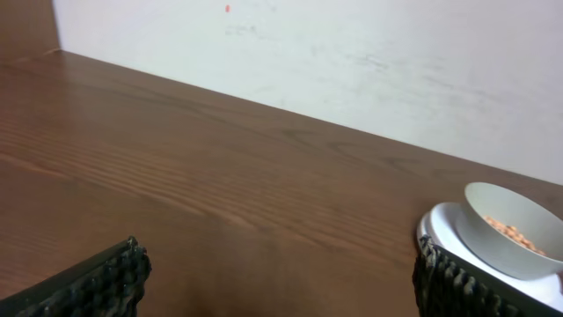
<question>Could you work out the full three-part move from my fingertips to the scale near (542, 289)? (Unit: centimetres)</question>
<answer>26.9 right / 17.8 down / 13.4 forward</answer>
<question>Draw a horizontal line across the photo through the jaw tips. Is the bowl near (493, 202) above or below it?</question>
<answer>above</answer>
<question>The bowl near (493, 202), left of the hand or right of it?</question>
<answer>right</answer>
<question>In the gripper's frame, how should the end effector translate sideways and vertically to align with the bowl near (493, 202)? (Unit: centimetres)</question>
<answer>27.0 right / 13.7 down</answer>
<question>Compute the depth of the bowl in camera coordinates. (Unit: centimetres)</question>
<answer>36.2</answer>
